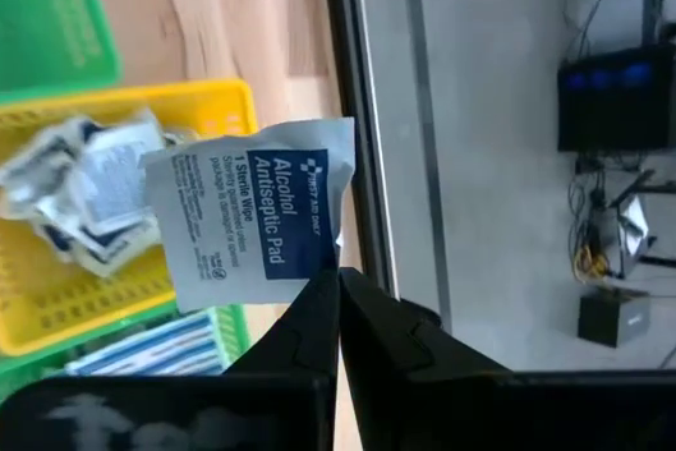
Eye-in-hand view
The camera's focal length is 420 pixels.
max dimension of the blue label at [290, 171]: 1.3 inches
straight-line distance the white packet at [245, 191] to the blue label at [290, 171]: 0.5 inches
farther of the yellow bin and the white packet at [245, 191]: The yellow bin
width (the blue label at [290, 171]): 0.7 inches
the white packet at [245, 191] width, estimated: 1.9 inches
